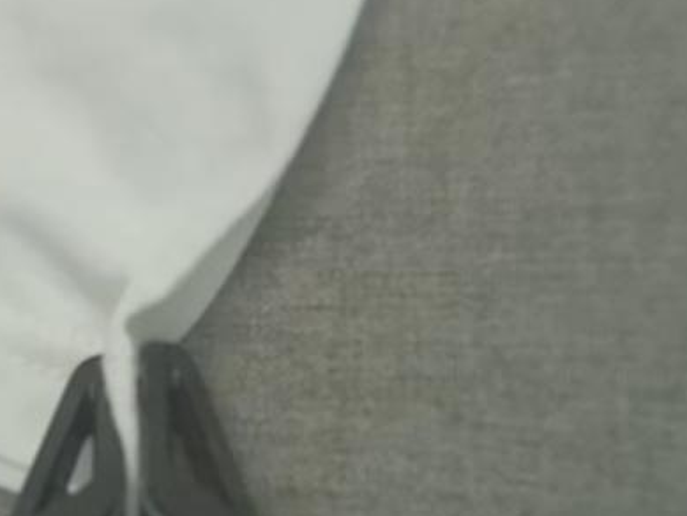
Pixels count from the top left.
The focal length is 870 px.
Operator: hey which is further back, the surface at column 391, row 474 or the surface at column 39, row 64
Robot: the surface at column 39, row 64
Operator: Please verify whether the lens is less than 4.3 cm from the surface at column 682, row 45. Answer yes or no.
Robot: no
Operator: how far away is the surface at column 332, row 317 from the camera in this shot
Robot: 9.6 cm
